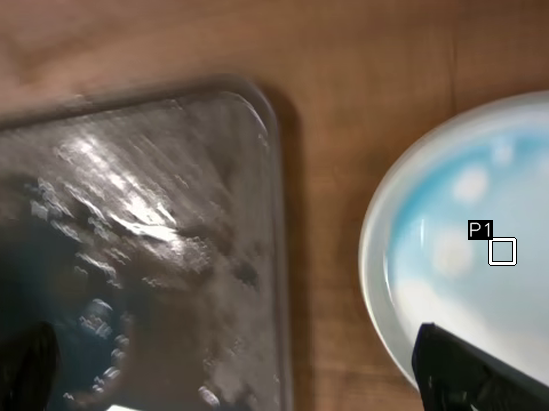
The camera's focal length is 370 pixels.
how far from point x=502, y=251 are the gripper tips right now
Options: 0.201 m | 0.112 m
0.201 m
